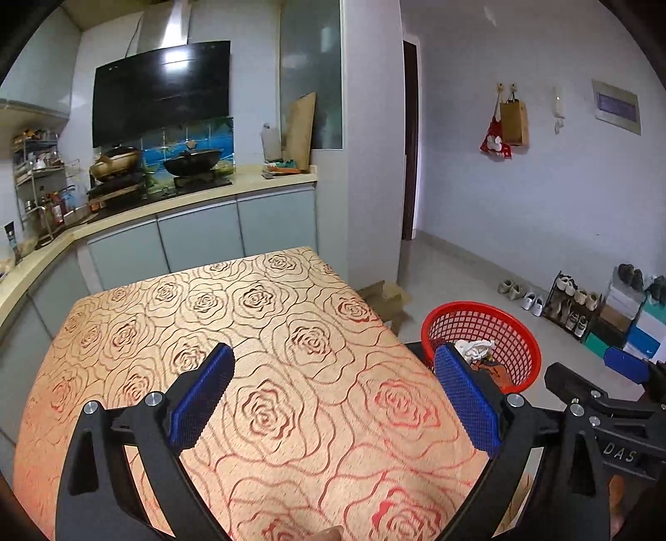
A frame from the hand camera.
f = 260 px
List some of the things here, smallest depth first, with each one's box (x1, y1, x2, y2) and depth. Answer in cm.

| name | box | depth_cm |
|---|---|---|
| red plastic basket | [421, 301, 542, 394] | 34.8 |
| black wok | [164, 150, 221, 177] | 95.1 |
| brown paper bag | [500, 100, 529, 146] | 119.4 |
| shoe | [532, 296, 544, 317] | 134.0 |
| shoe | [522, 291, 536, 310] | 139.9 |
| red bag | [480, 92, 512, 159] | 141.9 |
| shoe | [507, 283, 525, 301] | 152.7 |

